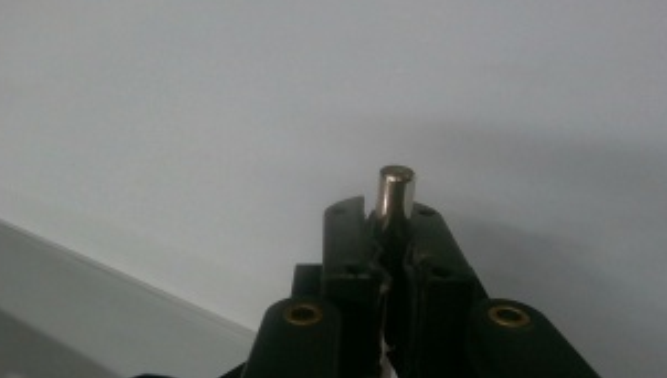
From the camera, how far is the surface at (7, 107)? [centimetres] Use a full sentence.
The range from the camera to the surface at (7, 107) is 26.1 centimetres.
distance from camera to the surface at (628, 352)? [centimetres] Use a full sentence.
The estimated depth of the surface at (628, 352) from the camera is 10.6 centimetres.
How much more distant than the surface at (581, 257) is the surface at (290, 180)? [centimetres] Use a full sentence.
Compared with the surface at (581, 257), the surface at (290, 180) is farther from the lens by 4.5 centimetres.
